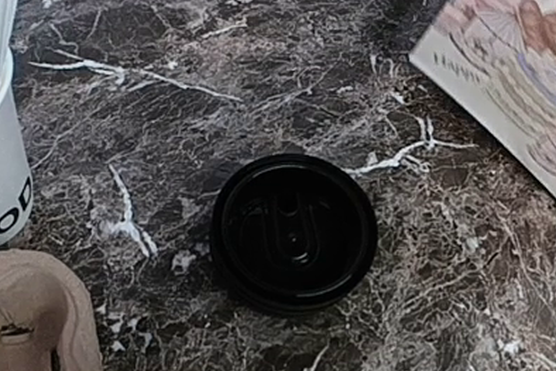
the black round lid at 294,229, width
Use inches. about 3.5in
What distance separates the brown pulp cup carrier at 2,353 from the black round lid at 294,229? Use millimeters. about 182mm
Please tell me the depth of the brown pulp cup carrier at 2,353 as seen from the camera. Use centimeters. about 21.7cm
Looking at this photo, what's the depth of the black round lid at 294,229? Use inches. about 10.8in
